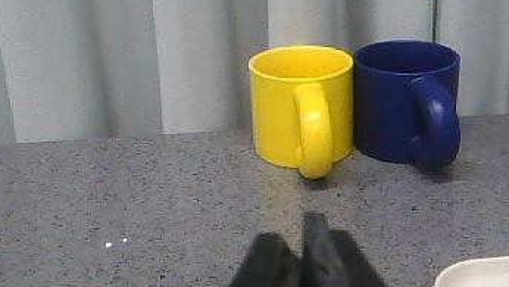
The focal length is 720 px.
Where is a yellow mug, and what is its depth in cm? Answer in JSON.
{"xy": [302, 83], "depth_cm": 56.9}
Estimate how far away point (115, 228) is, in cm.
52.7
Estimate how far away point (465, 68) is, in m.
0.669
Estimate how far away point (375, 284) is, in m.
0.098
